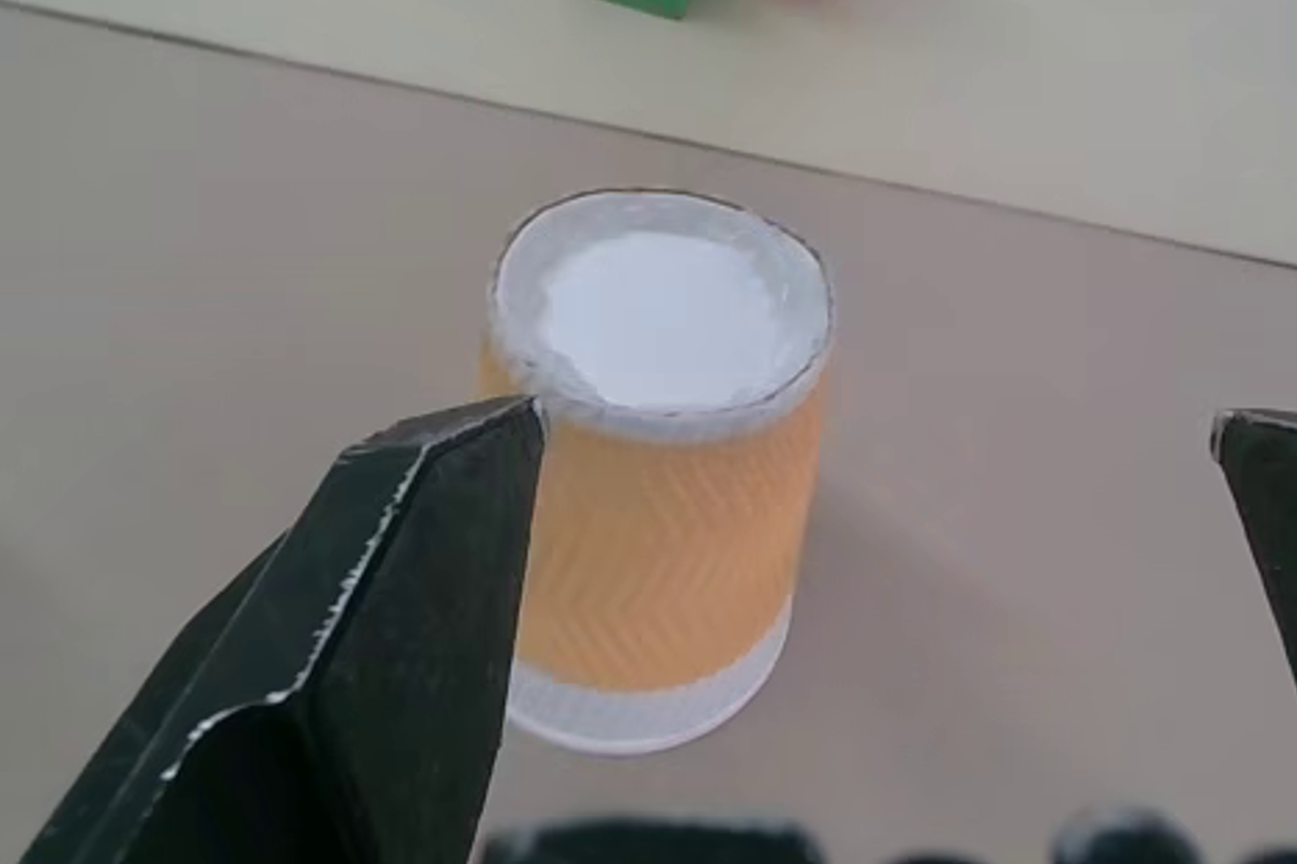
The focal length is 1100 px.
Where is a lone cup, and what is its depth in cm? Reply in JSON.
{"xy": [659, 470], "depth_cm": 16.8}
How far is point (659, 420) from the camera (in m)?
0.16
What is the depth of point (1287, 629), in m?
0.09
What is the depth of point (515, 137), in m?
0.34
